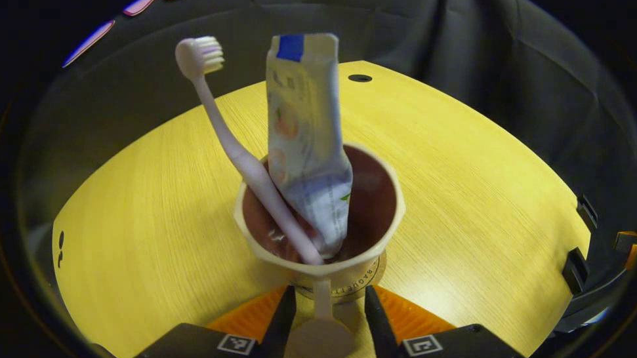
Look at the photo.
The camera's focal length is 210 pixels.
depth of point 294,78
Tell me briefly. The z-distance from the camera to point 294,78 is 0.066 m.
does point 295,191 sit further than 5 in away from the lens no
